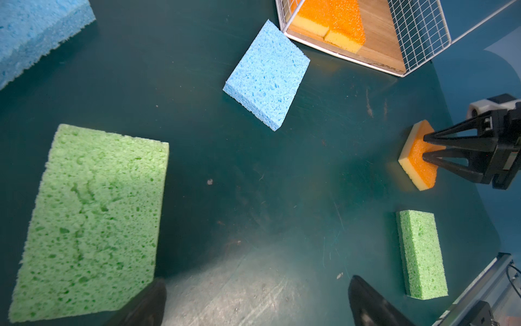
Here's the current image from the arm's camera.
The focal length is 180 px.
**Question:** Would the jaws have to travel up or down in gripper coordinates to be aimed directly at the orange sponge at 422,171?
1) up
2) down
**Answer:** 2

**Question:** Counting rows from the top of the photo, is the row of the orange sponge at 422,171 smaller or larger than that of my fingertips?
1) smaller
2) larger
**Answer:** 1

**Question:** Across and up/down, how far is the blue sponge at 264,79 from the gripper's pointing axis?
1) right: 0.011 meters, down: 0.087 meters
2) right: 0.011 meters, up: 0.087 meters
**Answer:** 2

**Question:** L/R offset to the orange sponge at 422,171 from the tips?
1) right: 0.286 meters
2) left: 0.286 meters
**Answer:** 1

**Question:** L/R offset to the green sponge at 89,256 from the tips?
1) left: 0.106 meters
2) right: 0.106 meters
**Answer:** 1

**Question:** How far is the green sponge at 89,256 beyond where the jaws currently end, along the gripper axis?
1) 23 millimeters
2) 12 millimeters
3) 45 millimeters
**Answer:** 1

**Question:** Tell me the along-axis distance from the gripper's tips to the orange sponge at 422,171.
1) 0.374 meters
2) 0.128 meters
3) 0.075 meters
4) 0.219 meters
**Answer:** 4

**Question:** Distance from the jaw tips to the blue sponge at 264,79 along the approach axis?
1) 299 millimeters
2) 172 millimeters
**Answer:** 2

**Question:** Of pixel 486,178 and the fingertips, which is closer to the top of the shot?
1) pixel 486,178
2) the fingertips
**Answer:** 1

